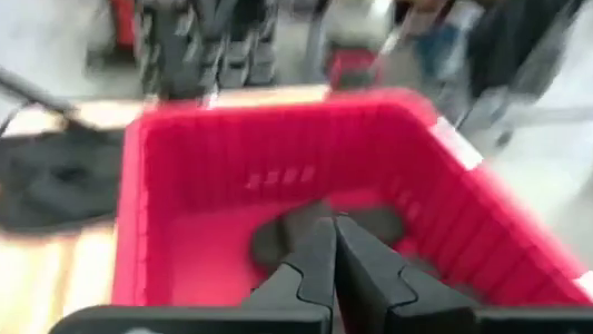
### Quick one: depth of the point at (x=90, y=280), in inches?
Approx. 20.5 in

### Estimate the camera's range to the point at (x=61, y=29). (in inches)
Approx. 119.5 in

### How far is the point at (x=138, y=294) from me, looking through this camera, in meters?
Approx. 0.306 m

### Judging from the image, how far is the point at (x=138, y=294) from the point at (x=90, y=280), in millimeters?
Approx. 278 mm

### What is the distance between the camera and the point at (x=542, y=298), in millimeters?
Approx. 374 mm

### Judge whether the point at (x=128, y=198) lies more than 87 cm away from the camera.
Nope

